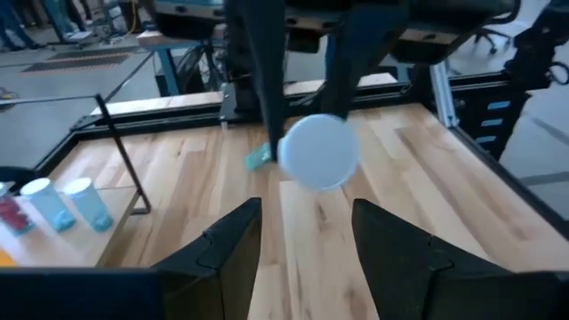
How much higher or lower than the tool line is the reddish bottle at 14,218, as seen by the wrist camera?
=> Estimate: 4.5 inches down.
Sideways, where's the reddish bottle at 14,218 compared to the fingertips?
=> 12.6 inches to the left or so.
Along the gripper's pointing direction, would the reddish bottle at 14,218 lie beyond a 4 inches advance? True or false?
=> true
